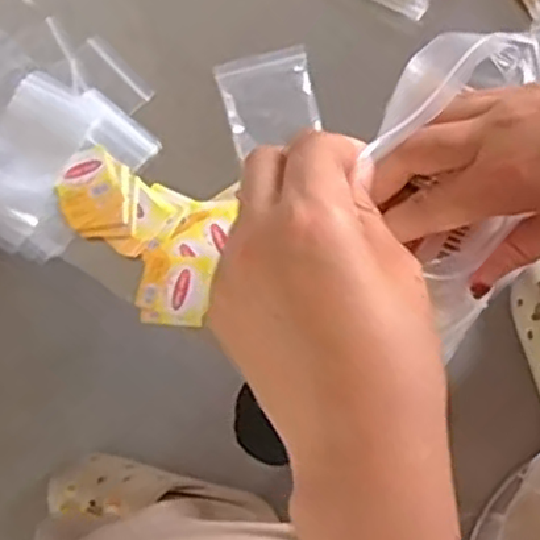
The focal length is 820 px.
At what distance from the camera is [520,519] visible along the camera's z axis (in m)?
0.45

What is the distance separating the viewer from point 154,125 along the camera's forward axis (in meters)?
0.60

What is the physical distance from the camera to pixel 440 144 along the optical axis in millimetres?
346

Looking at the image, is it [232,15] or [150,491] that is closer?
[232,15]

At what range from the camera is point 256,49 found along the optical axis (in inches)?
25.06

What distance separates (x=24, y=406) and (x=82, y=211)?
23.01 inches

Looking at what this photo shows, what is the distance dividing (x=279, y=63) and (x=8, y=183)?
0.686 ft

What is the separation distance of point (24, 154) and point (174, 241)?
0.12 meters

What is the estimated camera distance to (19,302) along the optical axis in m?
1.14

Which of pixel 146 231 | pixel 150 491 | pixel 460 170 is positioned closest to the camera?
pixel 460 170

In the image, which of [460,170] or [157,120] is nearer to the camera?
[460,170]

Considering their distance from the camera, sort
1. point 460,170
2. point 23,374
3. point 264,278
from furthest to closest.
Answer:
point 23,374 > point 460,170 > point 264,278

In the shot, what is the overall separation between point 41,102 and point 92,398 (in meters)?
0.61

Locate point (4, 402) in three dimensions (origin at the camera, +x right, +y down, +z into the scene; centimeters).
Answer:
(-33.5, 16.8, 108.4)

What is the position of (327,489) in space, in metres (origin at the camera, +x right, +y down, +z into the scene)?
(0.019, 0.073, 0.274)

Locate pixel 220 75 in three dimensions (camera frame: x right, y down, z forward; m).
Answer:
(-0.035, -0.141, 0.604)

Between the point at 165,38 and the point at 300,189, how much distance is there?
392 millimetres

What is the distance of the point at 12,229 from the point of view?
594 mm

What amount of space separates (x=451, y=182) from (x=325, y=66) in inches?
12.19

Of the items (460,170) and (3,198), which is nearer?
(460,170)

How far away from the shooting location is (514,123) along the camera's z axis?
1.095 ft

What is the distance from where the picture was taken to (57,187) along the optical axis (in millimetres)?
591

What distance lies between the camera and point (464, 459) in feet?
3.15
